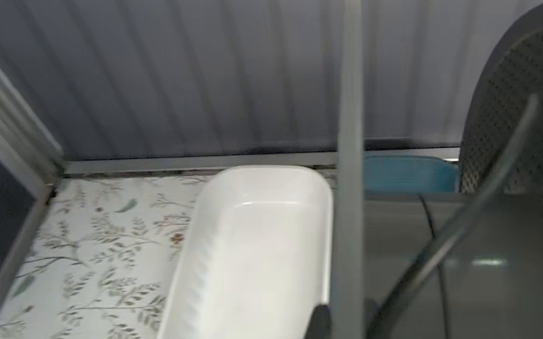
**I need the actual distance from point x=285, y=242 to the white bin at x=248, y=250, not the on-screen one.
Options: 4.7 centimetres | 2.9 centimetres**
4.7 centimetres

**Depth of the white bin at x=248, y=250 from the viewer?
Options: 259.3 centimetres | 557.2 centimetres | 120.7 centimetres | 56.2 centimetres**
56.2 centimetres

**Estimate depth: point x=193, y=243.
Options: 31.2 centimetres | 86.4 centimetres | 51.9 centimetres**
51.9 centimetres

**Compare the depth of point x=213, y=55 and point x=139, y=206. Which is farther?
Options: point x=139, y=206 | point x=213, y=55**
point x=139, y=206

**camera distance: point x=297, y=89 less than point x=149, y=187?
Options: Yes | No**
Yes

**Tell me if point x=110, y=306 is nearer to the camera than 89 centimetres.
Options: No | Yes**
Yes

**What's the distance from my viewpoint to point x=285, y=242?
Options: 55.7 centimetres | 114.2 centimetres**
55.7 centimetres

